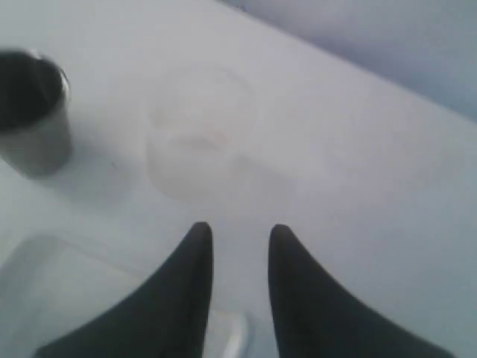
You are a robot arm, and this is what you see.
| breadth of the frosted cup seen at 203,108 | 13 centimeters. |
